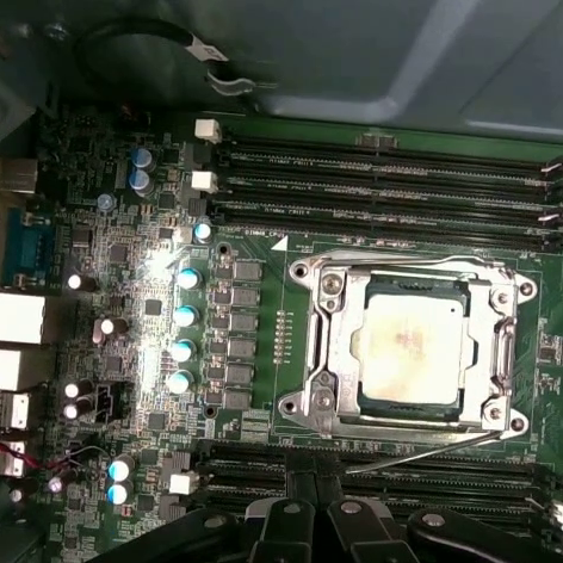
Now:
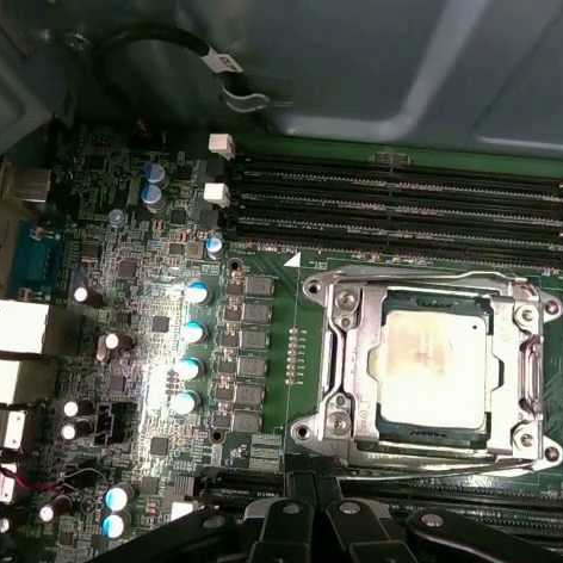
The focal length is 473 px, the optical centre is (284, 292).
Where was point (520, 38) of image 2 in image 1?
[506, 38]
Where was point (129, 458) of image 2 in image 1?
[128, 432]
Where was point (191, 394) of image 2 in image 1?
[185, 374]
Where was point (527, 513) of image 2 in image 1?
[492, 476]
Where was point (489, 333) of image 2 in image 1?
[466, 315]
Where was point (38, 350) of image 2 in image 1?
[38, 340]
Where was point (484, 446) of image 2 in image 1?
[457, 419]
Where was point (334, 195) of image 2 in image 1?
[320, 179]
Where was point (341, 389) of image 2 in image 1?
[326, 368]
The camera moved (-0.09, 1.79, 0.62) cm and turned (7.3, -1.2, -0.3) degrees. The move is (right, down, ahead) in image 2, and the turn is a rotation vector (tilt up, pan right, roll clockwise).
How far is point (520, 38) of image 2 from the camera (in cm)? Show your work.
Match in image 1: (506, 38)
Lens distortion: small
Without the rotation = (506, 38) rotated by (-7.3, 1.2, 0.3) degrees = (506, 110)
Parallax in y = 110 - 38 = 72 px
Pixels from centre = 110 - 292 = -182 px
Depth = (focal length * move down - pixels from centre * move ahead) / parallax = (473 * 1.79 - (-182) * 0.62) / 72 = (846.67 - (-112.84)) / 72 = 959.51 / 72 = 13.3 cm
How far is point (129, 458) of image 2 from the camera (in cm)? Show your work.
Match in image 1: (128, 432)
Lens distortion: small
Without the rotation = (128, 432) rotated by (-7.3, 1.2, 0.3) degrees = (131, 498)
Parallax in y = 498 - 458 = 40 px
Pixels from centre = 498 - 292 = 206 px
Depth = (focal length * move down - pixels from centre * move ahead) / parallax = (473 * 1.79 - 206 * 0.62) / 40 = (846.67 - 127.72) / 40 = 718.95 / 40 = 18.0 cm
